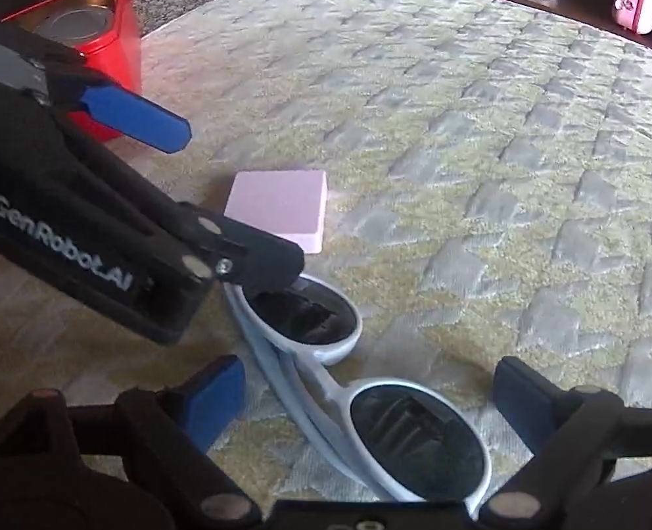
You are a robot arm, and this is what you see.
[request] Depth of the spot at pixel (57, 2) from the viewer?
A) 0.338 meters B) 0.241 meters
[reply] A)
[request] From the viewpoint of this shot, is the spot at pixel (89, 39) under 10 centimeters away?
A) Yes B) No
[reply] B)
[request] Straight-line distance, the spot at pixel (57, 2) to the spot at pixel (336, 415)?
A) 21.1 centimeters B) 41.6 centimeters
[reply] B)
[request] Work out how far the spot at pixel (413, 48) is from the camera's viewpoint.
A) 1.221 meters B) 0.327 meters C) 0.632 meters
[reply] B)
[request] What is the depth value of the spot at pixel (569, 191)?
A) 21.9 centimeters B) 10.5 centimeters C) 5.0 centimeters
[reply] A)
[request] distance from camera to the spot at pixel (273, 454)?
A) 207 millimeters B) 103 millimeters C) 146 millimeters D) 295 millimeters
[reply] C)
